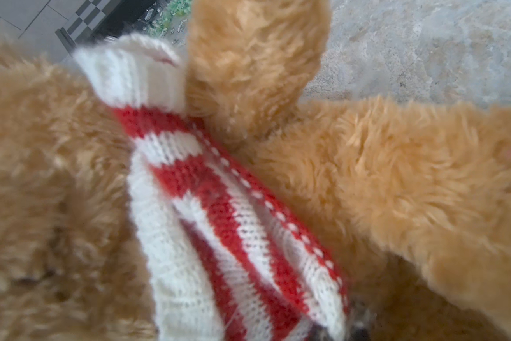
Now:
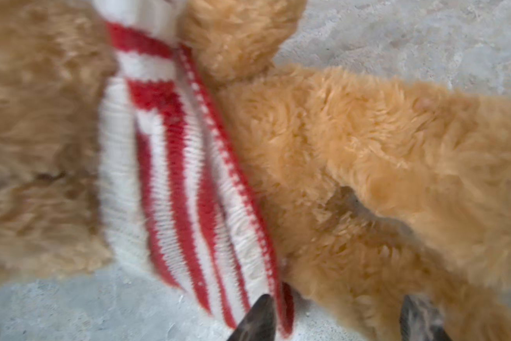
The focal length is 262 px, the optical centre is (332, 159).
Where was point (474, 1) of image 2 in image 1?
out of view
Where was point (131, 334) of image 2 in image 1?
out of view
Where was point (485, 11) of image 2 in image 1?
out of view
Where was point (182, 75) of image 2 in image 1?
moved
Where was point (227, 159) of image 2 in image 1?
moved
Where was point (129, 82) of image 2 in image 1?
moved
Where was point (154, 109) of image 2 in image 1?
moved
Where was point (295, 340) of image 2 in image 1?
out of view
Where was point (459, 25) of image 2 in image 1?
out of view
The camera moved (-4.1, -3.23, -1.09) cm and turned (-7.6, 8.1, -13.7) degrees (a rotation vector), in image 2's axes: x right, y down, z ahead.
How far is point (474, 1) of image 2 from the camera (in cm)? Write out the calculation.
Match in image 1: out of view, so can't triangulate
Estimated depth ~ 23.5 cm
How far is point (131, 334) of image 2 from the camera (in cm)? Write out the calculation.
Match in image 1: out of view, so can't triangulate
Estimated depth ~ 19.0 cm
